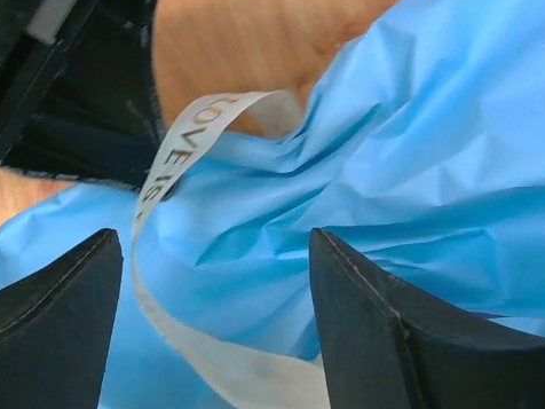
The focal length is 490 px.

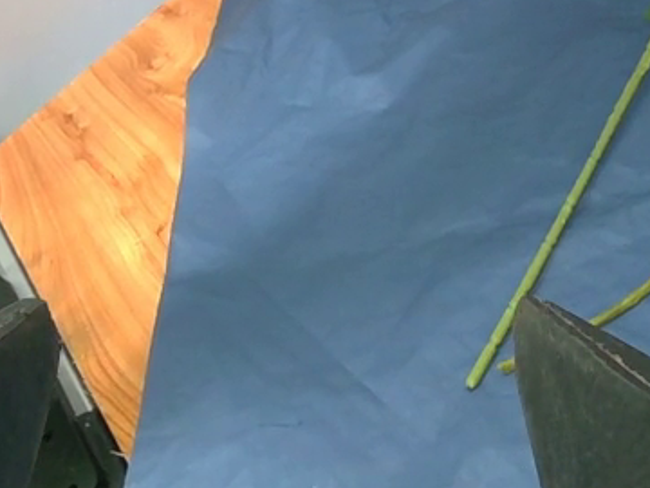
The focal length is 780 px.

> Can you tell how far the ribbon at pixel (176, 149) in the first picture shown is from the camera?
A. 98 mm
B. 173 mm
B. 173 mm
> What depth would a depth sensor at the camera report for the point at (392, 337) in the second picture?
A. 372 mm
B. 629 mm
A. 372 mm
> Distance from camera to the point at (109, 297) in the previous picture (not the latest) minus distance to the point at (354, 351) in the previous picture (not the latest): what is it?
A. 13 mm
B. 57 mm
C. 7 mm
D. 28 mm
D. 28 mm
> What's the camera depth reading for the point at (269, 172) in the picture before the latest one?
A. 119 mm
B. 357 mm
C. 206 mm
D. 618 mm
C. 206 mm
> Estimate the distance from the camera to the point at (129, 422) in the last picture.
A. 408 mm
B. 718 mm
A. 408 mm
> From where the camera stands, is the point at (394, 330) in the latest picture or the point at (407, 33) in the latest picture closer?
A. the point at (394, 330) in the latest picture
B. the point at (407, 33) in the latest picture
A. the point at (394, 330) in the latest picture
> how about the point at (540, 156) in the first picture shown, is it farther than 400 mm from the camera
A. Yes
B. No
B. No
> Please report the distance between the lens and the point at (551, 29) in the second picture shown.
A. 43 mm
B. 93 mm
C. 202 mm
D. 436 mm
D. 436 mm
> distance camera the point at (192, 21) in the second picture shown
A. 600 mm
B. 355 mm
A. 600 mm
